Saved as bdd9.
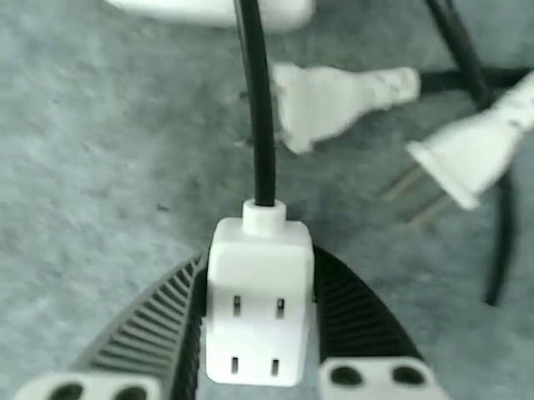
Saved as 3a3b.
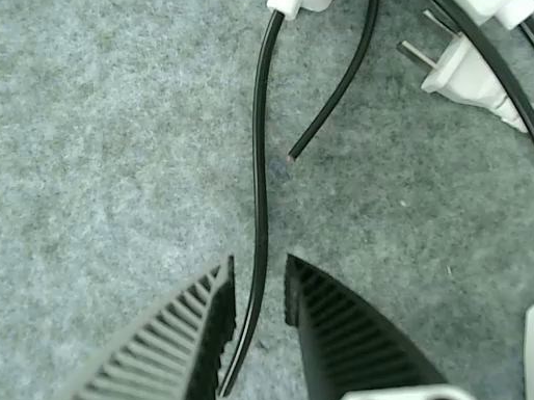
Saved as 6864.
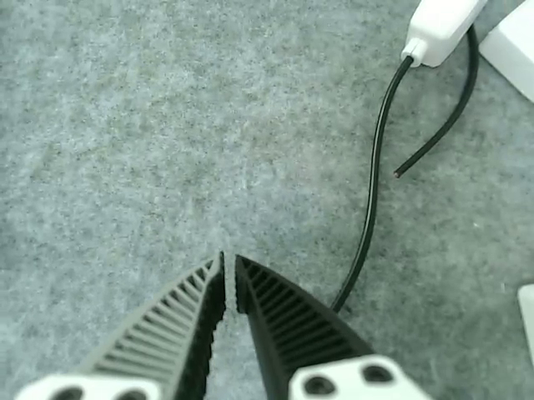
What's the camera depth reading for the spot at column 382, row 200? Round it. 16cm.
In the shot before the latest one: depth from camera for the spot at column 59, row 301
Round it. 16cm.
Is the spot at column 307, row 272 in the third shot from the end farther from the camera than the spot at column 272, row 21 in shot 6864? No.
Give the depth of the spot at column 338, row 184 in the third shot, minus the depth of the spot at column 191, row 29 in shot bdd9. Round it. 6cm.
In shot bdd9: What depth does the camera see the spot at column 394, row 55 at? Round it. 10cm.
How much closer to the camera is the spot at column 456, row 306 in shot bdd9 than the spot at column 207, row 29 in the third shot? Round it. 5cm.
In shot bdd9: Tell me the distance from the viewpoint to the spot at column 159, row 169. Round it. 11cm.
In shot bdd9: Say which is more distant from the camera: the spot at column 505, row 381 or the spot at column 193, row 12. The spot at column 505, row 381.
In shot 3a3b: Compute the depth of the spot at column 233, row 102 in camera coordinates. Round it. 15cm.
